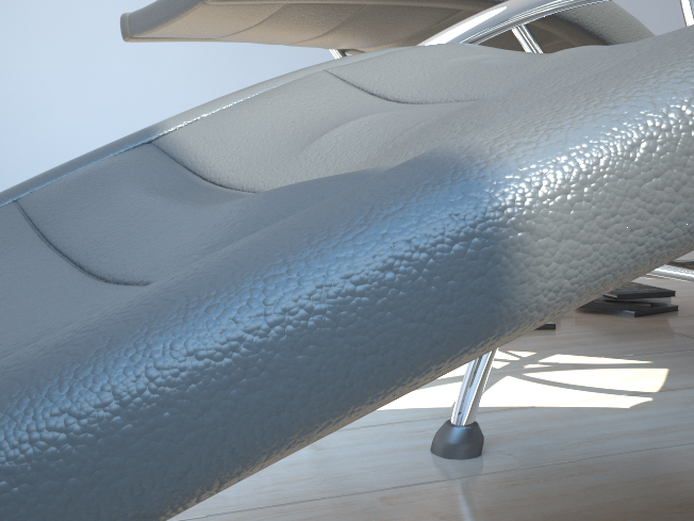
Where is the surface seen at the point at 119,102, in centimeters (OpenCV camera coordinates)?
(-144, -100, 588)

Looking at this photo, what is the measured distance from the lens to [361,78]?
83cm

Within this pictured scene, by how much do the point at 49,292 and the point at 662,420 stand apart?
1334 millimetres

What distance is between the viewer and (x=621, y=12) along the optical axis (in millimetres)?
1470

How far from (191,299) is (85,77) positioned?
584 cm

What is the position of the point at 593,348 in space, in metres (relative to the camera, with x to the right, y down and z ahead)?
(0.54, 0.19, 2.11)

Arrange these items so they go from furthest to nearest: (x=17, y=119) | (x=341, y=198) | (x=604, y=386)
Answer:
(x=17, y=119) > (x=604, y=386) > (x=341, y=198)

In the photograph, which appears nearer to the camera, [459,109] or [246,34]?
[459,109]

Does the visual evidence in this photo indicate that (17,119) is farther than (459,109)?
Yes

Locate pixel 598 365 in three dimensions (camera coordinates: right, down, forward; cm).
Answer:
(51, 21, 195)

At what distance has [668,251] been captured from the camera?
31 cm

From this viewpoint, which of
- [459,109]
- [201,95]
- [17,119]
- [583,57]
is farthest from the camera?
[201,95]

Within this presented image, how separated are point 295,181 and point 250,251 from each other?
0.91 ft

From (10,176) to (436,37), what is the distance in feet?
16.7

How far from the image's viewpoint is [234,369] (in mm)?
258

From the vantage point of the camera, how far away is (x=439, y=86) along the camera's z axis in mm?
725

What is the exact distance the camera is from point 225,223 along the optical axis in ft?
1.22

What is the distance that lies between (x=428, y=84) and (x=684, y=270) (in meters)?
0.38

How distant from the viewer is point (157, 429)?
0.82ft

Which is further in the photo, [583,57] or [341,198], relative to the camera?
[583,57]

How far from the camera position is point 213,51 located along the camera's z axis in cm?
610

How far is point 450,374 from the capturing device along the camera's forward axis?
1862 mm

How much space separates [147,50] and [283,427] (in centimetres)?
595
